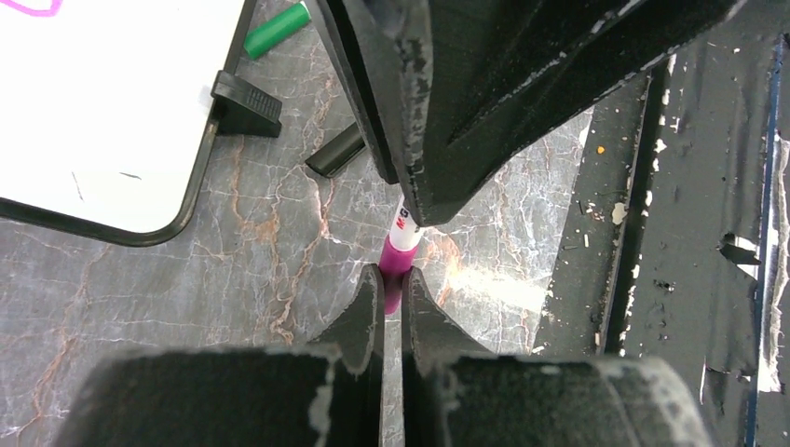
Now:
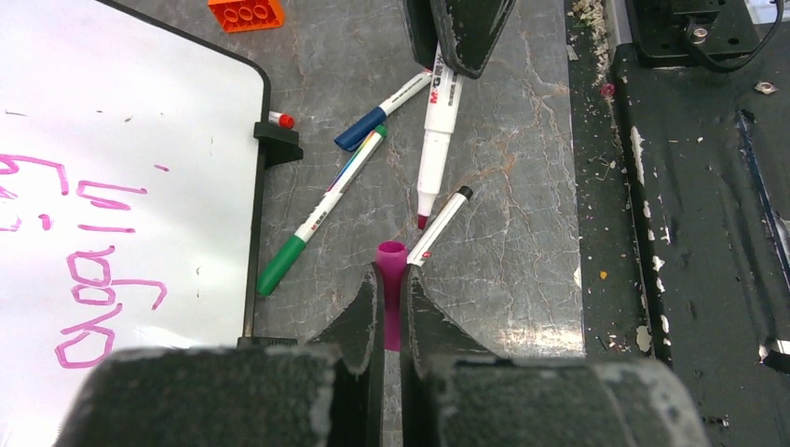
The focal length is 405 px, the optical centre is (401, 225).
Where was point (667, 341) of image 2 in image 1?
[646, 213]
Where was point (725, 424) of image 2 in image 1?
[670, 289]
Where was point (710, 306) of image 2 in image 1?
[692, 195]
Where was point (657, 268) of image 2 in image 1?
[658, 150]
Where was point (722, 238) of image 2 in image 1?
[723, 142]
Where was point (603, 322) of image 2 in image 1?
[587, 190]
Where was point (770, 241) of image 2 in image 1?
[762, 156]
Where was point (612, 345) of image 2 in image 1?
[589, 211]
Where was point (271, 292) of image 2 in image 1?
[257, 57]
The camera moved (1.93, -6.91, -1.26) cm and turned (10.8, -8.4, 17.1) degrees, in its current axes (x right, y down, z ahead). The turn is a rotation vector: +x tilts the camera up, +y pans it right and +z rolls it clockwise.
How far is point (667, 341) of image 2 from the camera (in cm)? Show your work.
In image 1: (646, 213)
Lens distortion: small
Corrected for the turn = (646, 213) rotated by (-10.8, 8.4, -17.1) degrees = (729, 203)
Parallax in y = 203 - 341 = -138 px
Pixels from centre = 203 - 225 = -22 px
Depth = (focal length · move down - pixels from centre · move ahead) / parallax = (405 · (-6.91) - (-22) · (-1.26)) / (-138) = (-2798.55 - 27.72) / (-138) = -2826.27 / (-138) = 20.5 cm
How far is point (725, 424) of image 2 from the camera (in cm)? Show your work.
In image 1: (670, 289)
Lens distortion: small
Corrected for the turn = (670, 289) rotated by (-10.8, 8.4, -17.1) degrees = (797, 276)
Parallax in y = 276 - 424 = -148 px
Pixels from centre = 276 - 225 = 51 px
Depth = (focal length · move down - pixels from centre · move ahead) / parallax = (405 · (-6.91) - 51 · (-1.26)) / (-148) = (-2798.55 - (-64.26)) / (-148) = -2734.29 / (-148) = 18.5 cm
